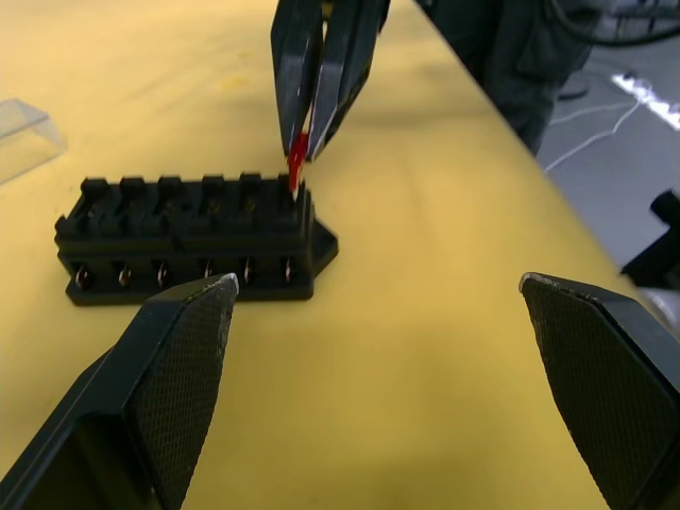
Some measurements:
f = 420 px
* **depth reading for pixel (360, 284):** 0.159 metres
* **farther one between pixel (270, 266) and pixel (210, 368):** pixel (270, 266)
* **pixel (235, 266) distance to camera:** 0.149 metres
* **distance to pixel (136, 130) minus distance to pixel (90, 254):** 0.091 metres
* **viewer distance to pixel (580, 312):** 0.077 metres
